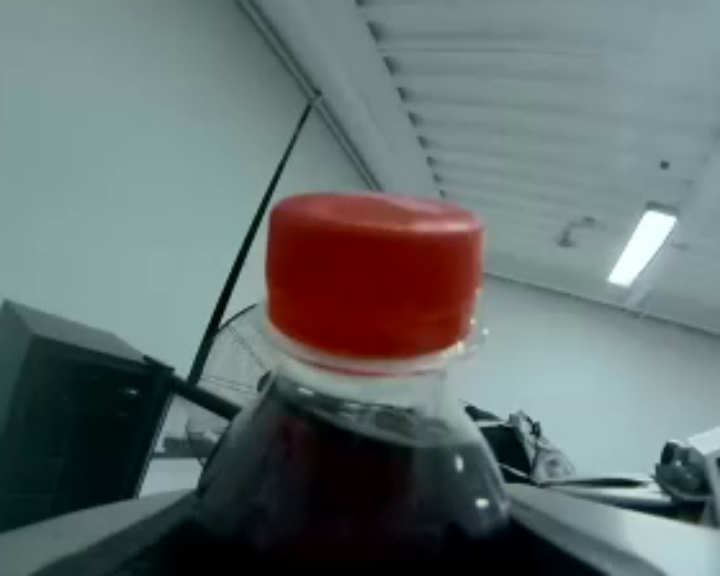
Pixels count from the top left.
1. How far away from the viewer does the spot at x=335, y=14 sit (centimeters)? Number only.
174.5
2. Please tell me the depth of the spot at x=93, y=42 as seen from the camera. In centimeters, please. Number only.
106.6
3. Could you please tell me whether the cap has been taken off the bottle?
No, the cap is still on the bottle.
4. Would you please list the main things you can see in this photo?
Bottle with red cap, fan, dark cabinet-like box, ceiling light, walls and ceiling
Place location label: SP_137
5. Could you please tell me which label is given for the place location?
The place location label is SP_137.
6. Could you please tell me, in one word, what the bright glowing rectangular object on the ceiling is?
Light
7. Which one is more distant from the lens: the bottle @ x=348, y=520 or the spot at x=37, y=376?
spot at x=37, y=376
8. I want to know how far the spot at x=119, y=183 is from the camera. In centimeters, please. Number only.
130.8
